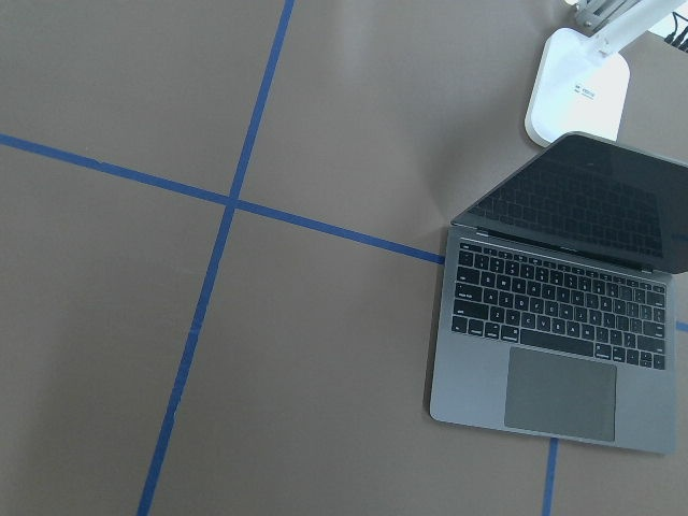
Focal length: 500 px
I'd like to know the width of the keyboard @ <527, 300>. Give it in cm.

Around 10.2 cm

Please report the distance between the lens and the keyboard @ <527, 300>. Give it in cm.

Around 56.9 cm

